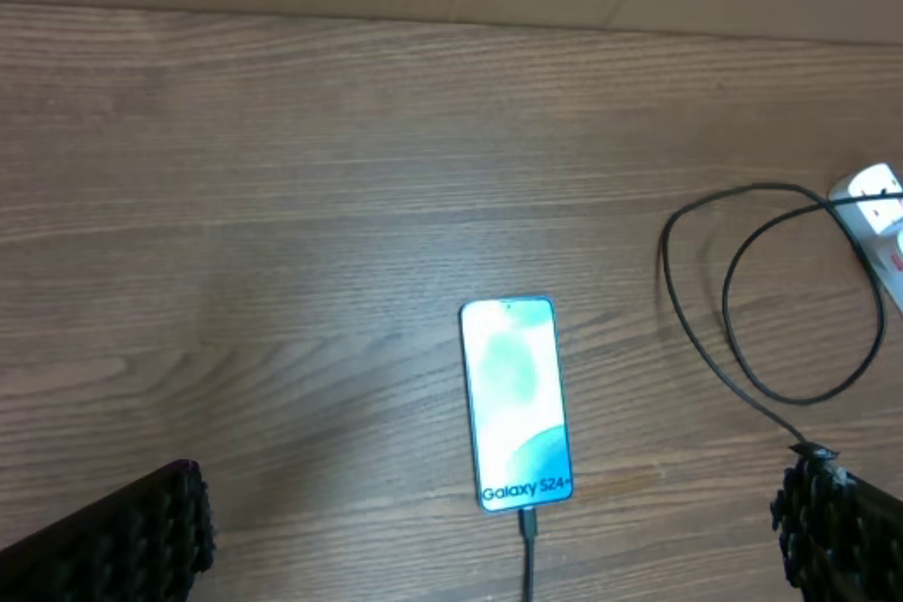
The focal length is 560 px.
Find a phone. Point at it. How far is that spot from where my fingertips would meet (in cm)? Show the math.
Where the fingertips would meet: at (472, 491), depth ≈ 9.5 cm
Phone: at (508, 325), depth ≈ 43.7 cm
Forward = object depth − fingertip depth = 43.7 − 9.5 = 34.2 cm
Right of the fingertips ≈ 2.5 cm
Down from the fingertips ≈ -0.9 cm
Straight-line distance = √(forward² + right² + down²) = √(34.2² + 2.5² + (-0.9)²) = 34.3 cm
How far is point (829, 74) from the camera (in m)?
0.57
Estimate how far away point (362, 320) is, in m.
0.42
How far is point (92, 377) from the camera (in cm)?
36.8
